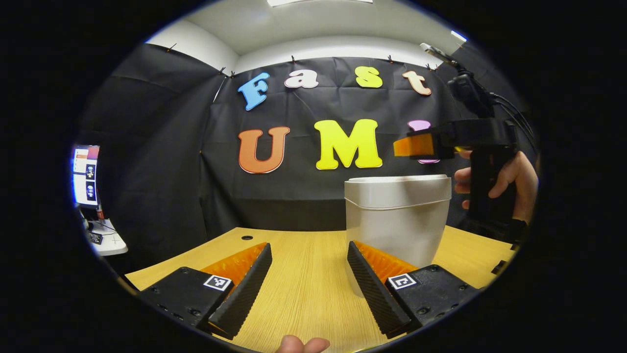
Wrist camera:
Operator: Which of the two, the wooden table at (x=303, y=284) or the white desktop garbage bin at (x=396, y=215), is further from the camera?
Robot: the wooden table
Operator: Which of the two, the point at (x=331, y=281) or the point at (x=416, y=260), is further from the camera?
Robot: the point at (x=331, y=281)
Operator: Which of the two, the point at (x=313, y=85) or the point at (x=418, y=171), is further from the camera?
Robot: the point at (x=313, y=85)
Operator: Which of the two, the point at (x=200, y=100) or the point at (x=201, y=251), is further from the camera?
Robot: the point at (x=200, y=100)
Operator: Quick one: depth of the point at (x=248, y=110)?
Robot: 79 cm
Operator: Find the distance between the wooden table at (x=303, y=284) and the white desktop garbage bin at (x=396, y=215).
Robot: 27 cm
